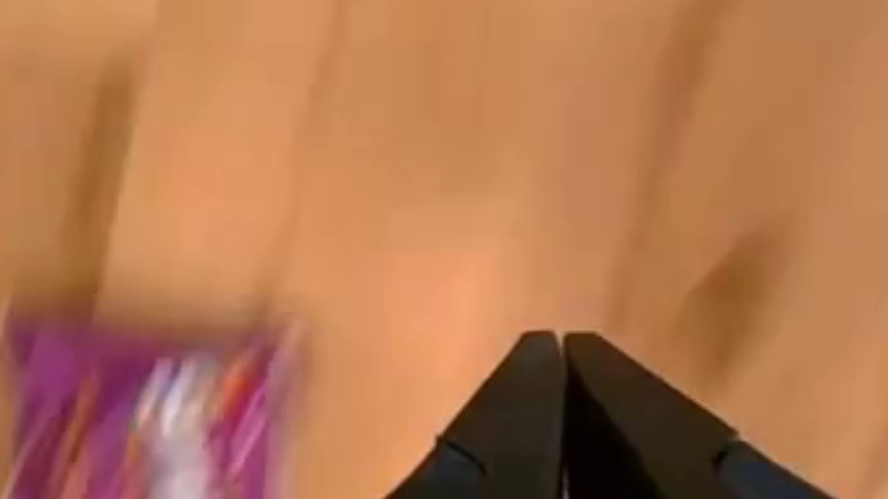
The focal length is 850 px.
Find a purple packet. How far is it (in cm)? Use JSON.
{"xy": [145, 421], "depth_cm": 21.8}
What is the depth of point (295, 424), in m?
0.223
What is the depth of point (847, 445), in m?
0.225
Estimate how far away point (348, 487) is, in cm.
22.7
